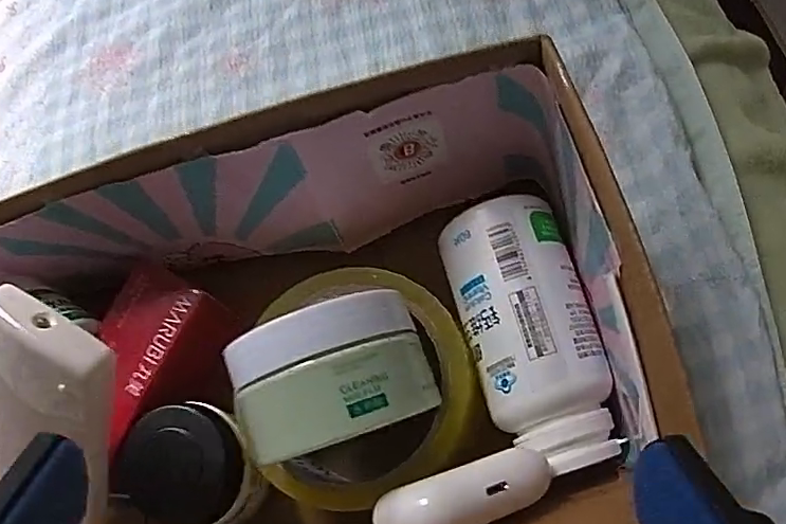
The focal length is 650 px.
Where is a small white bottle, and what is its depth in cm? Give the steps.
Pixel: (527, 320)
Edges: (489, 201), (560, 420)
Span in pixels = sqrt((560 - 489)^2 + (420 - 201)^2) = 230 px
Actual span ≈ 8.7 cm
Depth = focal length * actual span / span in pixels = 650 * 8.7 / 230 = 24.6 cm
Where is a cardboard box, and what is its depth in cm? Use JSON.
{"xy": [434, 139], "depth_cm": 24.9}
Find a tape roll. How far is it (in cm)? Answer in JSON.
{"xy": [457, 377], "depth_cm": 23.2}
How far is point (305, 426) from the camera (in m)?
0.199
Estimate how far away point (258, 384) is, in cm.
20.8
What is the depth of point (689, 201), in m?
0.263
